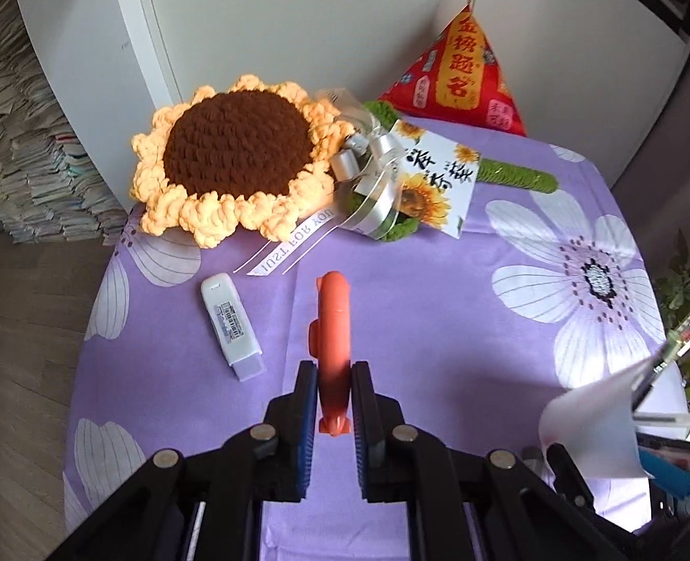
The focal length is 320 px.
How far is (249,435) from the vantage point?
74 millimetres

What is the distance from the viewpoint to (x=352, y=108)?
0.232 metres

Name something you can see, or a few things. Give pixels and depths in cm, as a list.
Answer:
- crocheted sunflower (238, 156): 20.8 cm
- purple floral tablecloth (440, 327): 21.6 cm
- orange pen (334, 347): 11.8 cm
- white correction tape (231, 328): 19.6 cm

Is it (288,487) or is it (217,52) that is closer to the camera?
(288,487)

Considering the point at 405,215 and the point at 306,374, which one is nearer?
the point at 306,374

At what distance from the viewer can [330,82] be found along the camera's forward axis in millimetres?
475

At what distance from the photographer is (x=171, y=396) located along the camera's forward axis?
0.607 feet

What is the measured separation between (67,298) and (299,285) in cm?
104.6

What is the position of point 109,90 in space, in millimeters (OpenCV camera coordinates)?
(-411, -341, 368)

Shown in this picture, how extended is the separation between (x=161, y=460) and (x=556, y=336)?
0.870ft

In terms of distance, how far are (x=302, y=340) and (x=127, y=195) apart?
679 mm

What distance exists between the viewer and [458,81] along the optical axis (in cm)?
34.1

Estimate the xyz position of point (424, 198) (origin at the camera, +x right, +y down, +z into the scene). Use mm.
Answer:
(62, -65, 240)

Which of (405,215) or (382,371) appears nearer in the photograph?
(382,371)

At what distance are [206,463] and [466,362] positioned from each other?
0.595 feet

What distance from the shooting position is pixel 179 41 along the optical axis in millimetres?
371

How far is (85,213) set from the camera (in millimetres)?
764

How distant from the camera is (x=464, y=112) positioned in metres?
0.360
